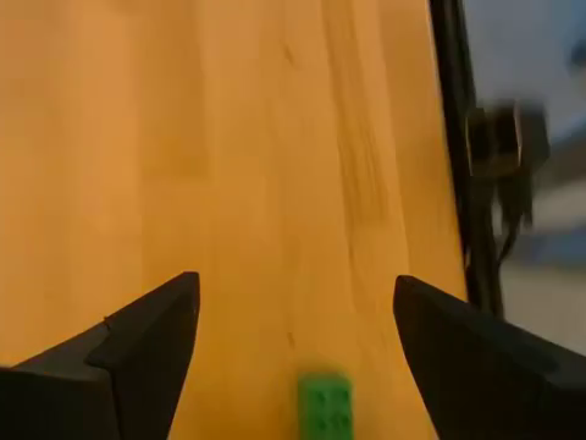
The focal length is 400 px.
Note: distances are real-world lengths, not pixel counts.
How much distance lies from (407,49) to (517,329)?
12.93 inches

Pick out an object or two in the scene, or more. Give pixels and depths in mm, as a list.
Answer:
- green block (326, 403): 266 mm

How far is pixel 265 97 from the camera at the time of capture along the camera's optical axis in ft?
0.99

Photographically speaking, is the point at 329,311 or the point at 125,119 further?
the point at 329,311

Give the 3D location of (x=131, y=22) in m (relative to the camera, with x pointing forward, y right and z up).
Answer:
(0.277, -0.117, 0.143)

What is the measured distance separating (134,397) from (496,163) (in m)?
0.33

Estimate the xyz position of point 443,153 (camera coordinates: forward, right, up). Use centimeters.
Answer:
(35.0, 12.8, 5.7)

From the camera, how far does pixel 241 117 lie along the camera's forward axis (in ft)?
0.97

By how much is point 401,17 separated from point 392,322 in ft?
0.85

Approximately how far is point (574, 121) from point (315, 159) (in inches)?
10.70

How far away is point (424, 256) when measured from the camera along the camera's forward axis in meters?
0.33

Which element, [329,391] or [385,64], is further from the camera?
[385,64]

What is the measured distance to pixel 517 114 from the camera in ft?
1.04

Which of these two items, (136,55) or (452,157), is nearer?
(136,55)

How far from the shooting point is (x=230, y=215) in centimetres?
28.3

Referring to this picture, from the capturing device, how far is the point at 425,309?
9.0cm

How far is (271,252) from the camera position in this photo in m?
0.29

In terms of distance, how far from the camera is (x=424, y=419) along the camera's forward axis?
0.31 metres
